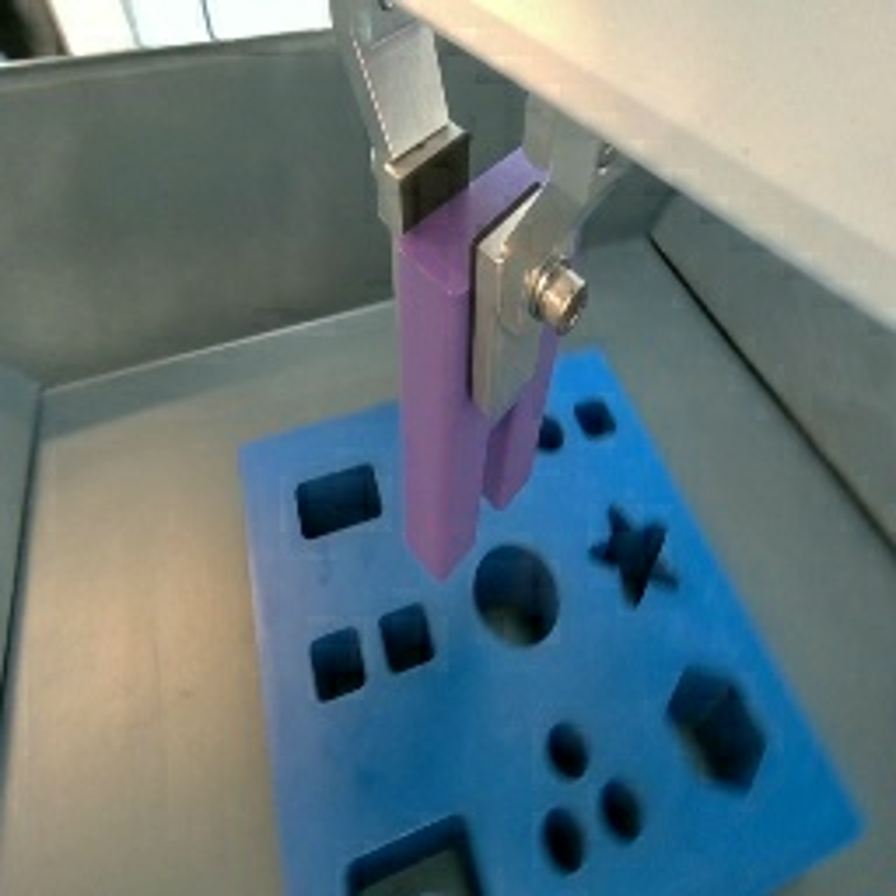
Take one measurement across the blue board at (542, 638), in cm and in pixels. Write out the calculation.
Actual size: about 23.0 cm
Opposite edges: (264, 669), (748, 616)
Size in the image = sqrt((748 - 264)^2 + (669 - 616)^2) = 487 px
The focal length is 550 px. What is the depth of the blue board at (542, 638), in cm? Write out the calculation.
Distance = focal length * actual size / size in the image = 550 * 23.0 / 487 = 26.0 cm
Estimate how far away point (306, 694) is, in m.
0.238
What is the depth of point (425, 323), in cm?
13.5
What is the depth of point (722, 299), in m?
0.444
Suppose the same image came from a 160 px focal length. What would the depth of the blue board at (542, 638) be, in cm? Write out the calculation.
Distance = focal length * actual size / size in the image = 160 * 23.0 / 487 = 7.6 cm
